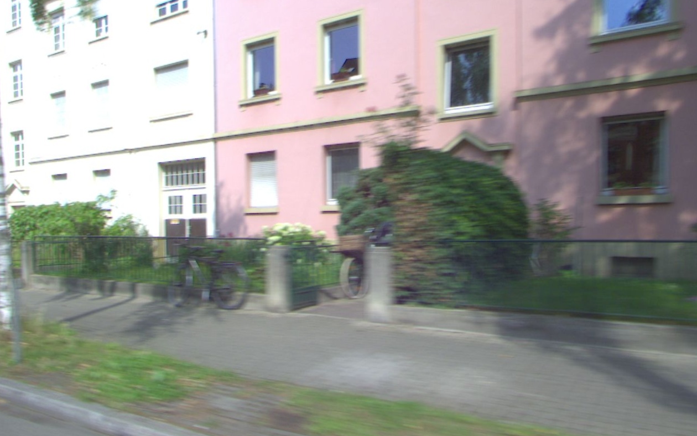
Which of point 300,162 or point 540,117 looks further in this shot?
point 300,162

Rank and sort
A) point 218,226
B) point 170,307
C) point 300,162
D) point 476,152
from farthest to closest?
point 218,226
point 300,162
point 476,152
point 170,307

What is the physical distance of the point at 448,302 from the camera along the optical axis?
698 cm

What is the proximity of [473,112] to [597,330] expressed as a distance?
7.99 meters

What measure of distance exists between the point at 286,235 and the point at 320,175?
2165mm

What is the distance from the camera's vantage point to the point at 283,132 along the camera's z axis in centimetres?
1574

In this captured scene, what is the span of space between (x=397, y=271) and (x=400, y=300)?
1.22 feet

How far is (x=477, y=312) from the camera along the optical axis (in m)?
6.92

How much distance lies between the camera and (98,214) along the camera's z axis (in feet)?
59.5

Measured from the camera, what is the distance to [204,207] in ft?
58.6

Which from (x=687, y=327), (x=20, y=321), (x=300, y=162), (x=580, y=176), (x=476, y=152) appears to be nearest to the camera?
(x=687, y=327)

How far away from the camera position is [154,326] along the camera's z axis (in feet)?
25.5

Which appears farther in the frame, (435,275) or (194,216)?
(194,216)

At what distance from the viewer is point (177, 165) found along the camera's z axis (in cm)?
1881

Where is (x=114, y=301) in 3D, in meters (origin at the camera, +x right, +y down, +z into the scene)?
(-4.41, 1.50, 10.02)

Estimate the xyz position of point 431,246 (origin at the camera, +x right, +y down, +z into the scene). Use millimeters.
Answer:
(1076, 360, 7153)

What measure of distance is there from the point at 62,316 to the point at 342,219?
6.19 metres

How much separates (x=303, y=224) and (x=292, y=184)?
3.86 feet

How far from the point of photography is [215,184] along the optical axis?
17.3 m

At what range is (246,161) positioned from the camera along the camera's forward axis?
54.4 ft

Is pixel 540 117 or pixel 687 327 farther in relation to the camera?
pixel 540 117

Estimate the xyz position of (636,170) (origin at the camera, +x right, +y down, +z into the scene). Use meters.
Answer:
(7.98, -1.26, 15.53)

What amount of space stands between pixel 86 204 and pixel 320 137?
8.67 meters
